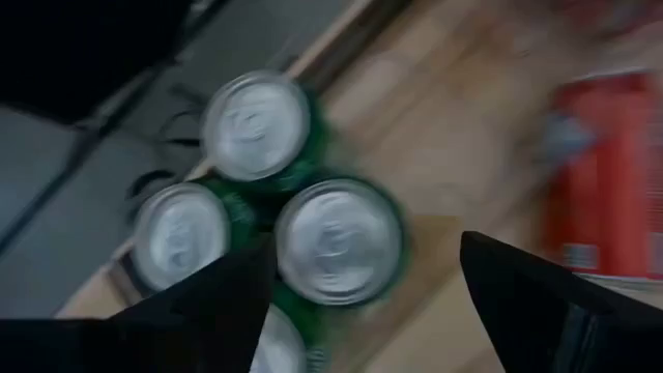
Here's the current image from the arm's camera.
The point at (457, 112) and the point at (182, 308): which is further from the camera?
The point at (457, 112)
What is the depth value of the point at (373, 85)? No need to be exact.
Roughly 28 cm
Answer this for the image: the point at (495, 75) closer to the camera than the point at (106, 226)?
Yes
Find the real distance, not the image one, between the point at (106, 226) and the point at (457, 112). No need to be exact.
Roughly 149 cm
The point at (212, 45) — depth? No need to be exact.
Roughly 131 cm
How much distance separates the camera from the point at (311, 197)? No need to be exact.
Roughly 15 cm
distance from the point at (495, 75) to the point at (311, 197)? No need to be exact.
Roughly 19 cm
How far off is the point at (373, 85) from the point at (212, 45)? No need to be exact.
Roughly 125 cm
